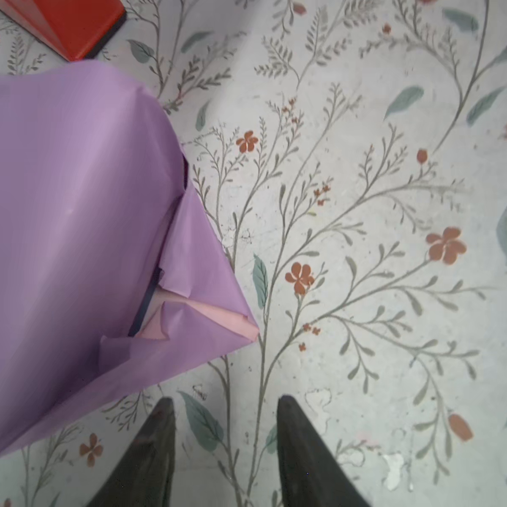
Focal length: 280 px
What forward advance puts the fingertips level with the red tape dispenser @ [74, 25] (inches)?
Around 7.1 inches forward.
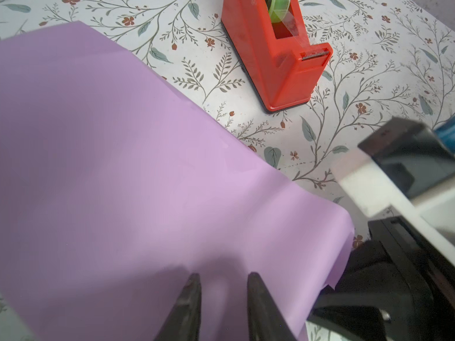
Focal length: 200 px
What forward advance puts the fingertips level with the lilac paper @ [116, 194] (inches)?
Around 1.0 inches forward.
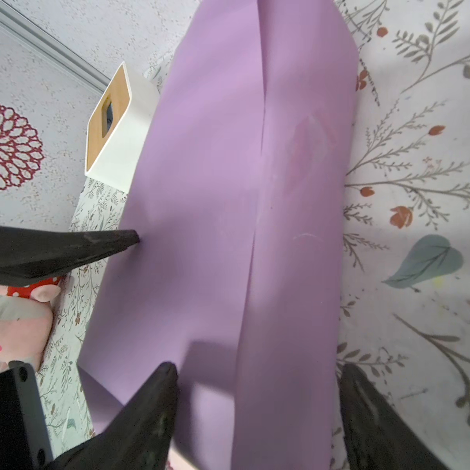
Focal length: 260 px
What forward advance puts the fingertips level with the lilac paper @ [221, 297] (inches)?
Around 0.5 inches forward.
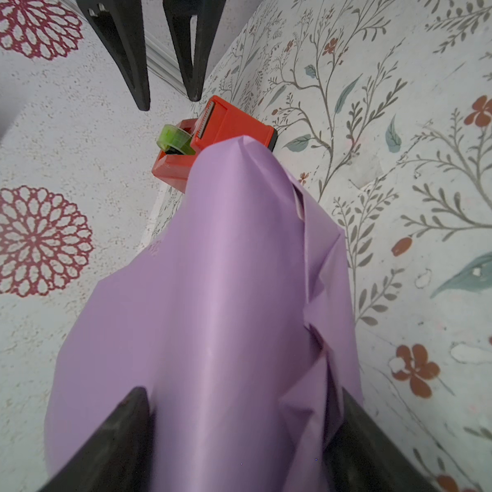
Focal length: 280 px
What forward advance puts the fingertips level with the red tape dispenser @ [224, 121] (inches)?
Around 7.2 inches forward.
